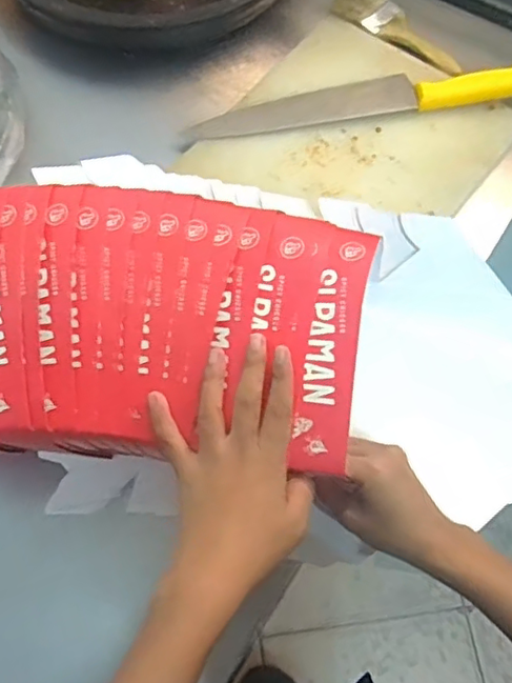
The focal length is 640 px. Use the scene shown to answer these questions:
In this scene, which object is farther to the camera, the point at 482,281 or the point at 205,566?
the point at 482,281

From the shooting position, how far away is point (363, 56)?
2.280ft

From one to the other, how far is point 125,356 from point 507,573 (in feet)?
0.94

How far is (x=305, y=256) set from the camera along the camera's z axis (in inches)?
16.62

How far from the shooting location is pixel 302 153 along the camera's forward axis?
636 mm

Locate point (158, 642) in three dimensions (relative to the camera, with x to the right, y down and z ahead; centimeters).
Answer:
(-5.0, 15.5, 33.5)

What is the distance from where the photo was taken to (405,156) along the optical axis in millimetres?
632

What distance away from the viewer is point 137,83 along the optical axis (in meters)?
0.72

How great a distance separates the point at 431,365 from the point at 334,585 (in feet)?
2.90

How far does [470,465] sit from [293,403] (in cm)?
19.1

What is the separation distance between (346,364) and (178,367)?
0.11m

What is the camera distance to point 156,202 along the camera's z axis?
0.44m

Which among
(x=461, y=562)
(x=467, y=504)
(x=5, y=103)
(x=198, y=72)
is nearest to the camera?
(x=461, y=562)

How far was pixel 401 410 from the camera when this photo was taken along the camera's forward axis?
1.749 ft

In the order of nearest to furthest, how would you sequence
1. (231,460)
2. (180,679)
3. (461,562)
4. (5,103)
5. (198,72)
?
1. (180,679)
2. (231,460)
3. (461,562)
4. (5,103)
5. (198,72)

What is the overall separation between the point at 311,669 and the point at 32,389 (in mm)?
1039

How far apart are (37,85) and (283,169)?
302mm

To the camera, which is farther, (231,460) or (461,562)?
(461,562)

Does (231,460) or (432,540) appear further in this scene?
(432,540)

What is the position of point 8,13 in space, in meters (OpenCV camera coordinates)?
(-0.290, -0.386, 0.738)

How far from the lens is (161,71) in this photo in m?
0.72

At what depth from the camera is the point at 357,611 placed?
126.9 cm

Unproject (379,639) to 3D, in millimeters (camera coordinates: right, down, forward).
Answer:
(237, 573, 1255)
